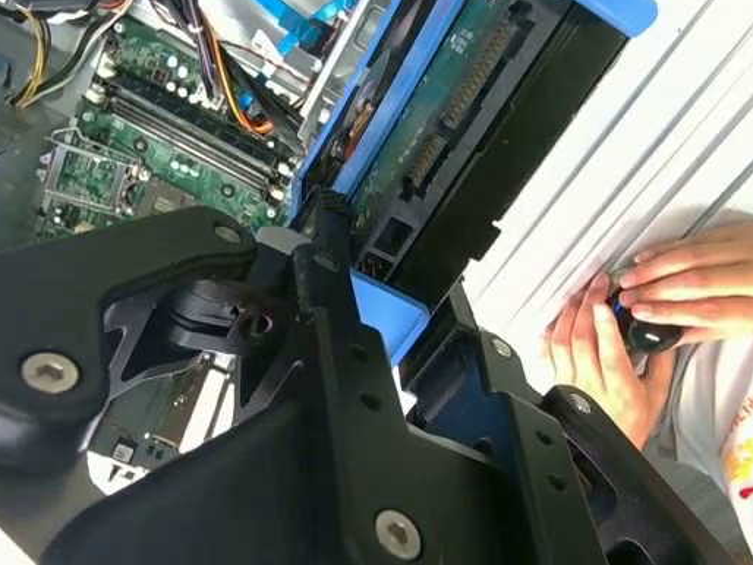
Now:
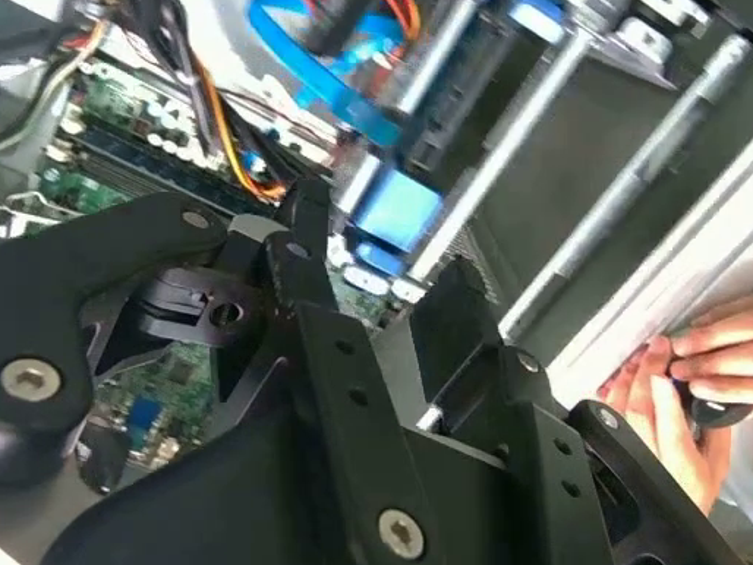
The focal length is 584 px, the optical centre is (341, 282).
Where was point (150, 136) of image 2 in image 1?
[167, 84]
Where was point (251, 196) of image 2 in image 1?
[246, 133]
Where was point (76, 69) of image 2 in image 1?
[111, 28]
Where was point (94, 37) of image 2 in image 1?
[126, 1]
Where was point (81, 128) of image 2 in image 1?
[113, 73]
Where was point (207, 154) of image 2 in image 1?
[211, 97]
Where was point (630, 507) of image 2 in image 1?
on the gripper
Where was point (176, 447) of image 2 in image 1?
hidden
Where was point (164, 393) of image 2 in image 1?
hidden
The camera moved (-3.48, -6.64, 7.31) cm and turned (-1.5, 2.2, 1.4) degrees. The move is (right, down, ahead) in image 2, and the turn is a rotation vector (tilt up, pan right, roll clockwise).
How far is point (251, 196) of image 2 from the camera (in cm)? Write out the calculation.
Same point in image 1: (246, 133)
Lens distortion: small
Corrected for the turn = (246, 133) rotated by (1.5, -2.2, -1.4) degrees = (218, 118)
Shift in y = 118 − 196 = -78 px
Pixels from centre = 118 − 282 = -164 px
Depth = (focal length × move down − pixels from centre × move ahead) / shift = (584 × (-6.64) − (-164) × 7.31) / (-78) = (-3877.76 − (-1198.84)) / (-78) = -2678.92 / (-78) = 34.3 cm
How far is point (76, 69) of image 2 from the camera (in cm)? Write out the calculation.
Same point in image 1: (111, 28)
Lens distortion: small
Corrected for the turn = (111, 28) rotated by (1.5, -2.2, -1.4) degrees = (75, 11)
Shift in y = 11 − 69 = -58 px
Pixels from centre = 11 − 282 = -271 px
Depth = (focal length × move down − pixels from centre × move ahead) / shift = (584 × (-6.64) − (-271) × 7.31) / (-58) = (-3877.76 − (-1981.01)) / (-58) = -1896.75 / (-58) = 32.7 cm
